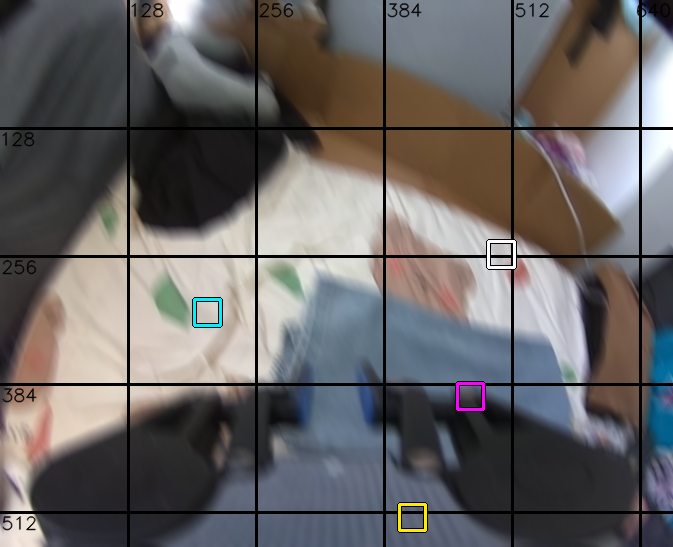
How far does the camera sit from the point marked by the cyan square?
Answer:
approximately 15.6 inches
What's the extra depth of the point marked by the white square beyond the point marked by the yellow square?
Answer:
approximately 22.0 inches
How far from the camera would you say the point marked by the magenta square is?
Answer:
approximately 3.6 inches
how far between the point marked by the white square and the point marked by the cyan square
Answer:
approximately 22.7 inches
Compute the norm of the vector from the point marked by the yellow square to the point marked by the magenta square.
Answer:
approximately 2.2 inches
